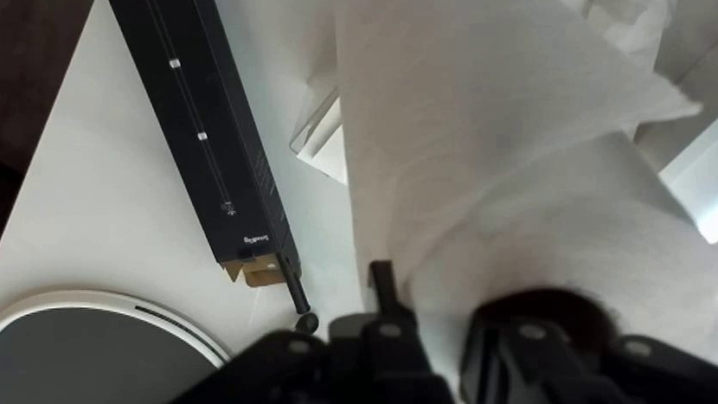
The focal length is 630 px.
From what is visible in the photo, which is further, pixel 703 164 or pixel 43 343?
pixel 43 343

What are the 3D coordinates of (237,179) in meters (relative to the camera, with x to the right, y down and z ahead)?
(-0.142, -0.026, 0.731)

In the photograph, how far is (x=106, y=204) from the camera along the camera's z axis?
0.825m

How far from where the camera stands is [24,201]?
32.56 inches

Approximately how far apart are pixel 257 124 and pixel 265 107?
2.3 cm

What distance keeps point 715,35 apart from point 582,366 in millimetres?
705

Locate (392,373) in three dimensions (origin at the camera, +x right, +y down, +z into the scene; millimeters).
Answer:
(6, 29, 106)

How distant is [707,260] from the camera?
146 millimetres

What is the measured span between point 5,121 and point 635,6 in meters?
1.584

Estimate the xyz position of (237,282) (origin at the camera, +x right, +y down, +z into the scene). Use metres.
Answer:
(-0.173, 0.114, 0.883)

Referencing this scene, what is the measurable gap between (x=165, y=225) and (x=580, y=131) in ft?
2.492

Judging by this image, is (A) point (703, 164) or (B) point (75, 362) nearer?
(A) point (703, 164)

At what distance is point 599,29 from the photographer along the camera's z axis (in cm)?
68.1

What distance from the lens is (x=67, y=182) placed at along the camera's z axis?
812mm

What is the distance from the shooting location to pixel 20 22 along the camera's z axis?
154.0cm

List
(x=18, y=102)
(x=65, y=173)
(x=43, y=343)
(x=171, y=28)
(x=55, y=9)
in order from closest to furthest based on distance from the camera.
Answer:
1. (x=171, y=28)
2. (x=65, y=173)
3. (x=43, y=343)
4. (x=55, y=9)
5. (x=18, y=102)

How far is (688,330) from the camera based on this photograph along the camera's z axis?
0.148 meters

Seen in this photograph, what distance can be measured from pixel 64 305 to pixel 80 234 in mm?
116

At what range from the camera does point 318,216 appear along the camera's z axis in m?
0.835

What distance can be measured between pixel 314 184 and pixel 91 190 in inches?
11.68

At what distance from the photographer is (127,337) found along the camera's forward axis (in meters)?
0.906

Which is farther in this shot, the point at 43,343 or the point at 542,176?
the point at 43,343

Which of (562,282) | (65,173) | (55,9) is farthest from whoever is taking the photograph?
(55,9)
